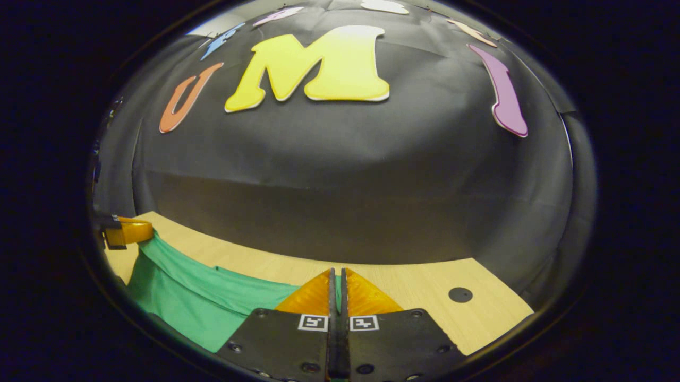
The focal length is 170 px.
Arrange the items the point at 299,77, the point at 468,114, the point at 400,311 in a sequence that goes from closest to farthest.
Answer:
the point at 400,311 < the point at 468,114 < the point at 299,77

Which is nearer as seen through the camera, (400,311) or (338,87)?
(400,311)

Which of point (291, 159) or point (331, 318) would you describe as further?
point (291, 159)

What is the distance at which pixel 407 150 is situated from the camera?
243 mm

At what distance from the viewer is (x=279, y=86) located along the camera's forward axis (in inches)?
9.67

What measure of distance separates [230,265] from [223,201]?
0.491 ft

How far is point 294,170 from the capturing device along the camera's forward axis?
26.1cm

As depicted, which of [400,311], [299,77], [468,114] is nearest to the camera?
[400,311]

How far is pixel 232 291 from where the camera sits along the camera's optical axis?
0.189 metres

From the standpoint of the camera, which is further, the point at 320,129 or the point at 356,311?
the point at 320,129

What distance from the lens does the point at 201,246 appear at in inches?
11.47

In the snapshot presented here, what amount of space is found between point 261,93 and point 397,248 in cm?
44.1

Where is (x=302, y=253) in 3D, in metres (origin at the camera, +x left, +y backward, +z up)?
(0.080, -0.320, -0.133)

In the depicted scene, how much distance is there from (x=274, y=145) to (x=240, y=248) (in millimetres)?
278

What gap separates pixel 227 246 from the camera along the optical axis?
32.5 cm

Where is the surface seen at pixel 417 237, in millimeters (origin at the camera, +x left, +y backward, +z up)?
(-147, -294, -91)

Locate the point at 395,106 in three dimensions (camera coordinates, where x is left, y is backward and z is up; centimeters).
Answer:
(-8.9, -23.4, 16.5)

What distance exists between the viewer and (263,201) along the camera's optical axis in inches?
10.97

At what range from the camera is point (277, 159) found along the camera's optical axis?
0.851ft

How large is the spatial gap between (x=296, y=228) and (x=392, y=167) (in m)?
0.204

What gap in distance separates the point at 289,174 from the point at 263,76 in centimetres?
26.8

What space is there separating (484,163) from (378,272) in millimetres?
327

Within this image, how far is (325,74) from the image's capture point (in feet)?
0.782
